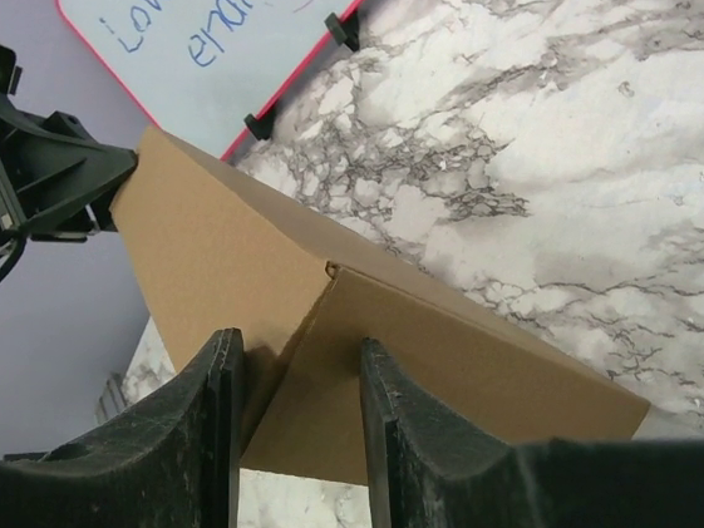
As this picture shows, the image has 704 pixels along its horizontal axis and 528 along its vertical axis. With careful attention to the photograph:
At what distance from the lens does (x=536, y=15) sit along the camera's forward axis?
34.3 centimetres

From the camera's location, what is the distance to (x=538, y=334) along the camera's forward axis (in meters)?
0.279

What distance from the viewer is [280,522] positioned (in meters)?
0.398

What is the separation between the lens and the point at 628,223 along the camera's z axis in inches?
10.28

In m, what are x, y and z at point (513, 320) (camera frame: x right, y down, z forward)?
(0.086, 0.030, 0.293)

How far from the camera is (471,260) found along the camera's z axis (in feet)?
1.079

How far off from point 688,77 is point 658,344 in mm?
125

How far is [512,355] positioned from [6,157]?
331 mm

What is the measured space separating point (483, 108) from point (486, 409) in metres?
0.238

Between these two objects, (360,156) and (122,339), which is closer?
(360,156)

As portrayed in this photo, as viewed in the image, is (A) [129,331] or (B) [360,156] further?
(A) [129,331]

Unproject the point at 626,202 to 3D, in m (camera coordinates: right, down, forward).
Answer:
(0.130, -0.029, 0.264)

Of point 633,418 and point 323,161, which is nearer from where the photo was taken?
point 633,418

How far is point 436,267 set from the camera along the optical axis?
349 mm

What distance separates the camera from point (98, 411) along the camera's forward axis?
0.814 m

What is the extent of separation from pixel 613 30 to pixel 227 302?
10.29 inches

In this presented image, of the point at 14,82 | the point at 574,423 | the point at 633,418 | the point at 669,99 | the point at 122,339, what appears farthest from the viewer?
the point at 122,339

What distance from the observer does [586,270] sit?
270mm

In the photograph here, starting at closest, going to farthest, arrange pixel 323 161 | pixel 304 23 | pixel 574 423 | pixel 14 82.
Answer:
pixel 574 423 < pixel 14 82 < pixel 323 161 < pixel 304 23

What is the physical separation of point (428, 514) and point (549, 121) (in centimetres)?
29.6

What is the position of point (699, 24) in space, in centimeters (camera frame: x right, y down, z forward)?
(16.2, -11.2, 26.2)

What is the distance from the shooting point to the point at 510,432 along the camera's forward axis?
0.183m

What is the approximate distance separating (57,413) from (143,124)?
44.8 centimetres
